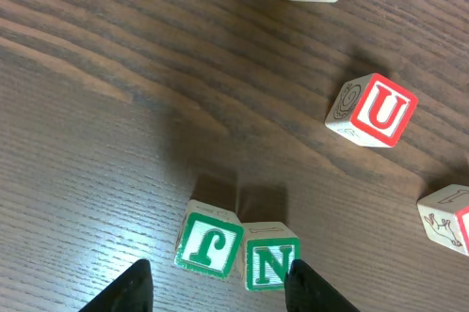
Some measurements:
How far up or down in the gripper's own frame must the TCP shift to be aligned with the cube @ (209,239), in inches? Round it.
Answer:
1 inch down
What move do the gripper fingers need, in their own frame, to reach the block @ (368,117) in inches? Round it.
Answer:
3 inches to the right / 1 inch up / 3 inches forward
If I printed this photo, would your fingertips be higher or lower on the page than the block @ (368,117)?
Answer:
Lower
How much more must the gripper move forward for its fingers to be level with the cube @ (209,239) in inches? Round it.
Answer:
2 inches
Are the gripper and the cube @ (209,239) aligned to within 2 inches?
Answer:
Yes
